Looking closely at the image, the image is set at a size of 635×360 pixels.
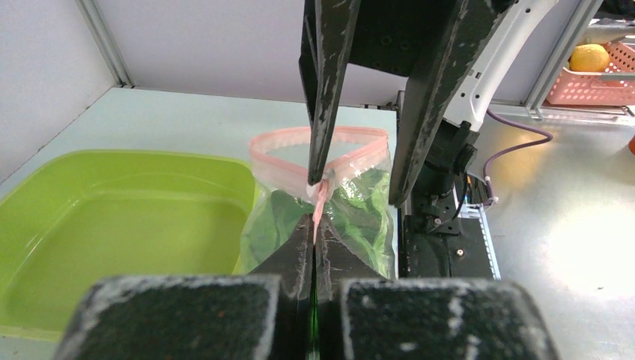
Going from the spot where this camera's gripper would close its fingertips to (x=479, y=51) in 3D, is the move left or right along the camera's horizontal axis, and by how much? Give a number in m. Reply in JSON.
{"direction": "right", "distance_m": 0.061}

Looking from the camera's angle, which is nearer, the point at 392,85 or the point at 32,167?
the point at 32,167

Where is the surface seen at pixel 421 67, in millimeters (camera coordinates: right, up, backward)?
(44, 49, -138)

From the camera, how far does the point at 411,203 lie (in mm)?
534

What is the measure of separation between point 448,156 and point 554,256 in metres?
0.22

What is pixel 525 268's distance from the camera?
45.8cm

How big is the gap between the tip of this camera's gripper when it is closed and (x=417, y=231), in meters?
0.38

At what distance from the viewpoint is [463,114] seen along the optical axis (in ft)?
1.42

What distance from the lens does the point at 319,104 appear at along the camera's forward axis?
0.12 metres

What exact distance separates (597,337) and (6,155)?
0.97 meters

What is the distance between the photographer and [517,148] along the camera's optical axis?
0.64 metres

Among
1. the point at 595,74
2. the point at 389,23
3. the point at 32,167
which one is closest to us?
the point at 389,23

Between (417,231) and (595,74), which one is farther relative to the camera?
(595,74)

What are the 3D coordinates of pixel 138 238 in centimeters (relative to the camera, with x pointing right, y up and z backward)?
(-27.7, -8.9, -49.0)

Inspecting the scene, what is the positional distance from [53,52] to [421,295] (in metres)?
0.89

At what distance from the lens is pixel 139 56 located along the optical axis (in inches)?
31.88

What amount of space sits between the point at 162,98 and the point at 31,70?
237 mm

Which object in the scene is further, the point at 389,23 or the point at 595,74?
the point at 595,74

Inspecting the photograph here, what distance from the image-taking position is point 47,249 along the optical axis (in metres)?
0.48

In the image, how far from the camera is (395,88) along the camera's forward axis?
2.550 feet

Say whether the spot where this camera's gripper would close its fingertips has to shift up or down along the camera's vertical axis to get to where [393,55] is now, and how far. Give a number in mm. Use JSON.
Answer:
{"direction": "up", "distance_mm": 82}

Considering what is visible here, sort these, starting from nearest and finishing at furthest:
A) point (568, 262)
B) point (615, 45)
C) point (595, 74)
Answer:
1. point (568, 262)
2. point (595, 74)
3. point (615, 45)

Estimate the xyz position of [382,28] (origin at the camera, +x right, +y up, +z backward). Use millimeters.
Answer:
(30, 72, -153)

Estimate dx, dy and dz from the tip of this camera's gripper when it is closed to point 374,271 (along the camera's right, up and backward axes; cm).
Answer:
(1.5, -0.4, 6.8)

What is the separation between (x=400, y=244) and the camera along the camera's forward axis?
19.46 inches

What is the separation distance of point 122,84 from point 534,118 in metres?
1.02

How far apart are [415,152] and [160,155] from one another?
0.48 meters
